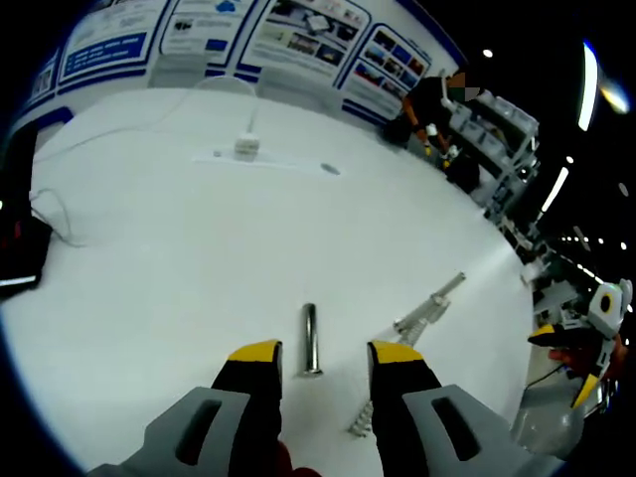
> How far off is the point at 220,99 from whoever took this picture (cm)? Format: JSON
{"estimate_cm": 49.3}
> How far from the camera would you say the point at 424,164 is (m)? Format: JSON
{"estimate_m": 1.173}
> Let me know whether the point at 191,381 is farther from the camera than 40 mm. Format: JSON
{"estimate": true}
